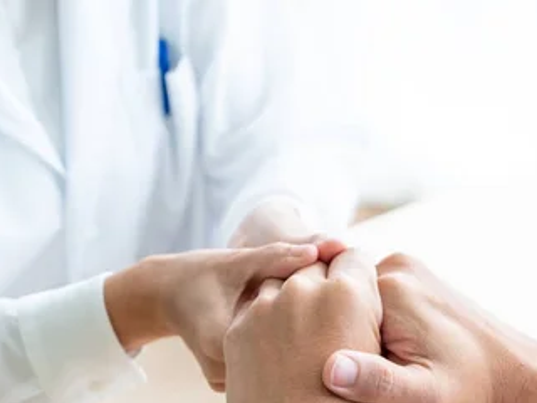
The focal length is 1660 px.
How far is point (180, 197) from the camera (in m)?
1.477
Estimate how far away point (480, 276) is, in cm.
138.8
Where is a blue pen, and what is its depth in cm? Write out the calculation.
Position in the image: (163, 73)
Edges: (161, 37), (166, 115)
Span in pixels = sqrt((166 - 161)^2 + (115 - 37)^2) = 78 px
Real span ≈ 6.6 cm
Distance from the camera = focal length * real span / span in pixels = 1660 * 6.6 / 78 = 140.5 cm
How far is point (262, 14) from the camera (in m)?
1.418
